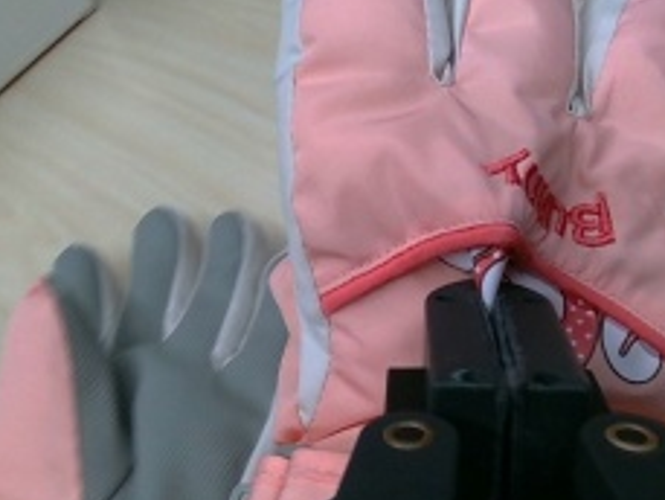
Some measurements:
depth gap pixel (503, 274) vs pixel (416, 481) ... 41 millimeters
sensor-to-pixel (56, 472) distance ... 228 millimeters
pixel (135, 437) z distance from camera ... 236 millimeters
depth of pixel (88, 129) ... 369 millimeters
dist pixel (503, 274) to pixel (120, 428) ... 182 millimeters
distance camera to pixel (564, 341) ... 80 millimeters
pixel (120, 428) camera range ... 237 millimeters
